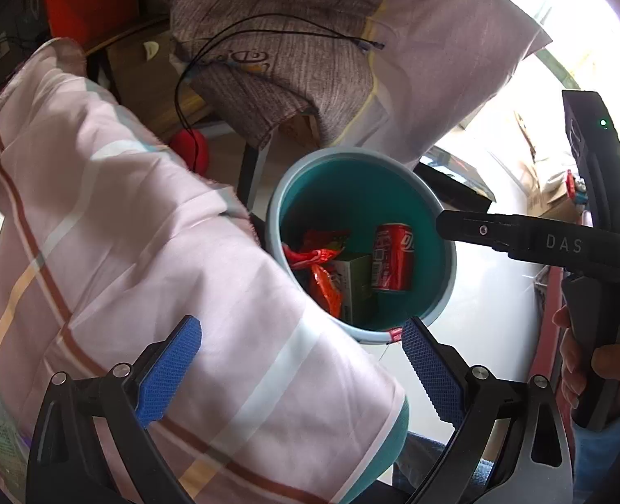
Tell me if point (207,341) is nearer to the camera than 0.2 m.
yes
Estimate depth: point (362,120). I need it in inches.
15.4
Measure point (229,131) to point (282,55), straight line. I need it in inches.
23.5
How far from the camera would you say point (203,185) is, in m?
0.160
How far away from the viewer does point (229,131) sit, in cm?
79.9
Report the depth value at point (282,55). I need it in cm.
28.0
